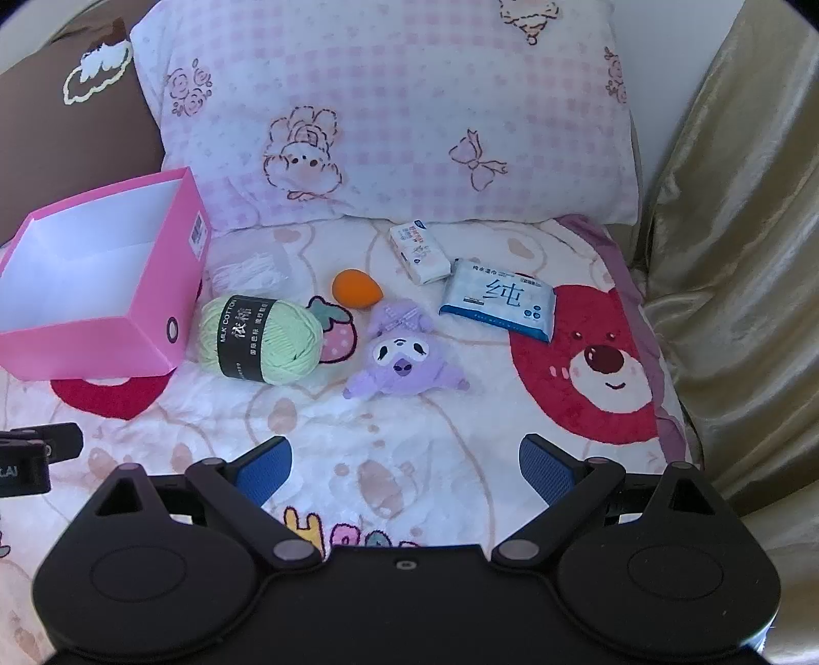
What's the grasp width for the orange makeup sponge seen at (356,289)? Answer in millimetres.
about 47 millimetres
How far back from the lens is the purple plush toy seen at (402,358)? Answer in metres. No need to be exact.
about 0.33 metres
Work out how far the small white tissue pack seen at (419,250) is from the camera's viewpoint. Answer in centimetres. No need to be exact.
about 41 centimetres
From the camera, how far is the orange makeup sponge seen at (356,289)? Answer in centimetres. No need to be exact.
about 37 centimetres
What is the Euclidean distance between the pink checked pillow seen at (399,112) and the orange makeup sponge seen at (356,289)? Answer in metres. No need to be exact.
about 0.22 metres
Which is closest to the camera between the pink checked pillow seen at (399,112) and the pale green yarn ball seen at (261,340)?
the pale green yarn ball
